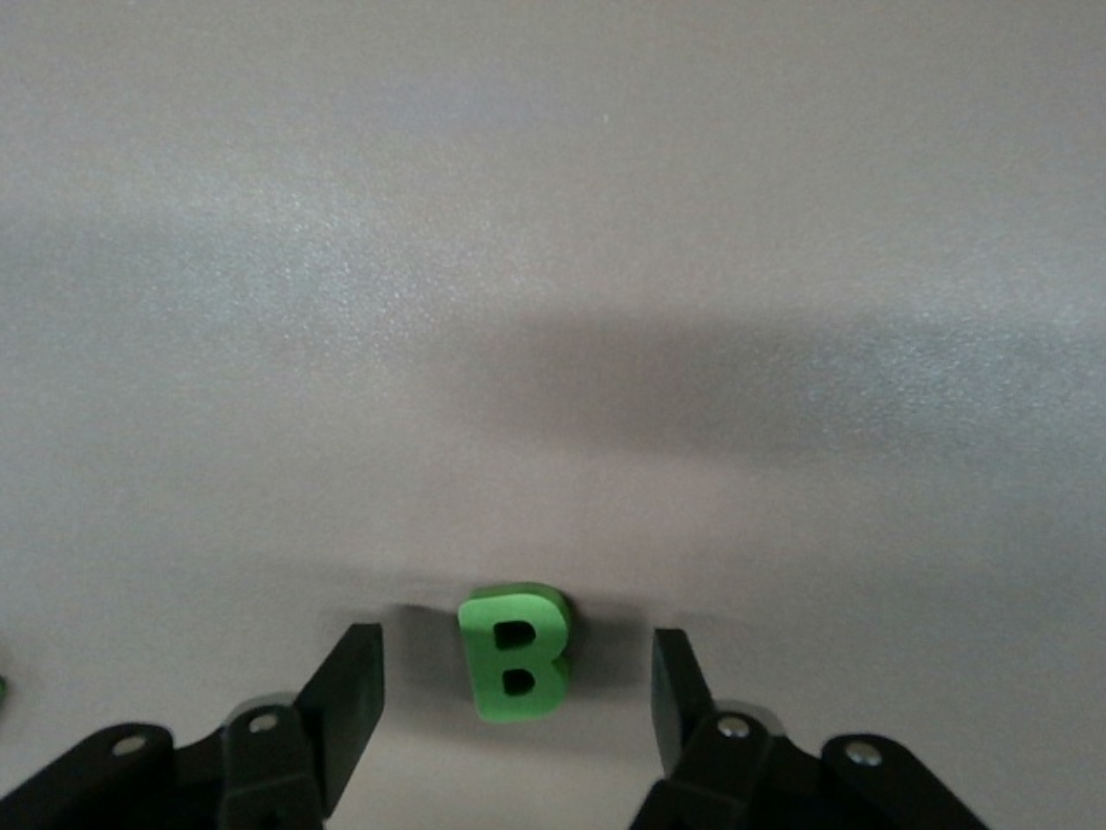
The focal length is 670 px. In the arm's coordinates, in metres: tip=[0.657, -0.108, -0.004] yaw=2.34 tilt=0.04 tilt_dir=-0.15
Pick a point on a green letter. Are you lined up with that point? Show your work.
Green letter: pixel (512, 623)
Going straight down, the gripper lands at: (516, 675)
Gap right in the picture ≈ 0.000 m
Gap up in the picture ≈ 0.014 m
Picture right, in the arm's axes = (cos(yaw), sin(yaw)) = (cos(2.34), sin(2.34)) = (-0.696, 0.718)
Picture up, in the arm's axes = (-sin(yaw), cos(yaw)) = (-0.718, -0.696)
Move = gap right × picture right + gap up × picture up = 0.000 × (-0.696, 0.718) + 0.014 × (-0.718, -0.696) = (-0.010, -0.010) m
New position = tip + move = (0.657, -0.108) + (-0.010, -0.010) = (0.647, -0.118) m
Length of the move = √((-0.010)² + (-0.010)²) = 0.014 m
Lined up (within 0.02 m)? 0.014 < 0.02, so yes
